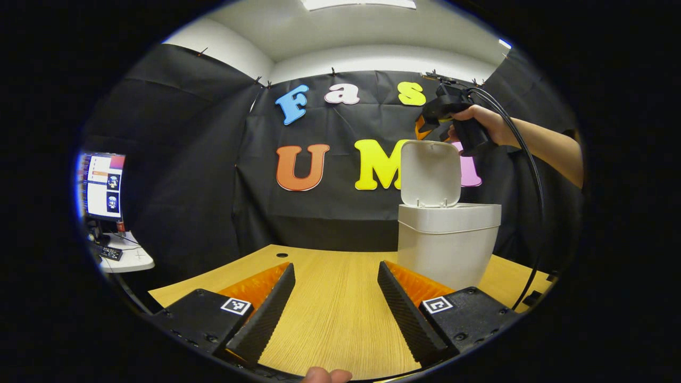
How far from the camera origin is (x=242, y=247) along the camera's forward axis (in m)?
0.846

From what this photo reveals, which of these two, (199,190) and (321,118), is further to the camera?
(321,118)

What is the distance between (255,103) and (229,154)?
48.8cm

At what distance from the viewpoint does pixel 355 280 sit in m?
0.468

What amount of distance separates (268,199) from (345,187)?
1.387 ft

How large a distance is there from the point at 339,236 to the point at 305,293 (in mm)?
445

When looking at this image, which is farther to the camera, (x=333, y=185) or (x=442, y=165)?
(x=333, y=185)

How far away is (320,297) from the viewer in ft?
1.196

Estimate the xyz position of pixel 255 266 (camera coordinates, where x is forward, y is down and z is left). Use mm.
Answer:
(502, 287, 293)

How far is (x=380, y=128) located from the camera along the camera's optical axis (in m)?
0.841

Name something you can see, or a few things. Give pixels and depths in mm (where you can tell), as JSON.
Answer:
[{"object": "small white side table", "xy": [130, 259]}, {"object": "black cable", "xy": [541, 201]}, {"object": "lit monitor", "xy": [101, 186]}, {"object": "bin", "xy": [447, 244], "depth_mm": 221}]

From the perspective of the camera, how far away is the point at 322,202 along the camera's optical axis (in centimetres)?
83.8

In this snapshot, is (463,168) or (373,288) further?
(463,168)

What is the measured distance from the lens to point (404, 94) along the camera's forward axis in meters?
0.829

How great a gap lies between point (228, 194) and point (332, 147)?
65.6 centimetres

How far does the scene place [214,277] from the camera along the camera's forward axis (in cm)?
35.6

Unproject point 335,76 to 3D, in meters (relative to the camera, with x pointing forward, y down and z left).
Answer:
(0.902, -0.936, 0.014)

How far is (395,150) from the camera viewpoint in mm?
818
